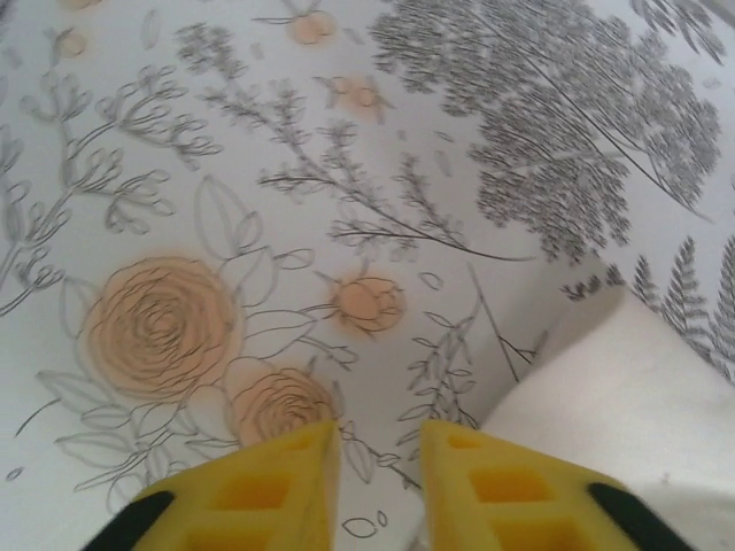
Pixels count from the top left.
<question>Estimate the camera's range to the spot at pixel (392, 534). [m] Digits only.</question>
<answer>0.117</answer>
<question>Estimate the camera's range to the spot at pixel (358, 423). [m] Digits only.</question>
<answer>0.123</answer>
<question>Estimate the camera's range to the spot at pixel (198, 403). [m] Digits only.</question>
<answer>0.117</answer>
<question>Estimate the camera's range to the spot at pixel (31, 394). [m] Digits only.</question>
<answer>0.111</answer>
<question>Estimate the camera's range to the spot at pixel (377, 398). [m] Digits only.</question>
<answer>0.125</answer>
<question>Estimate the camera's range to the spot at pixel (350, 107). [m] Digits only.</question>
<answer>0.143</answer>
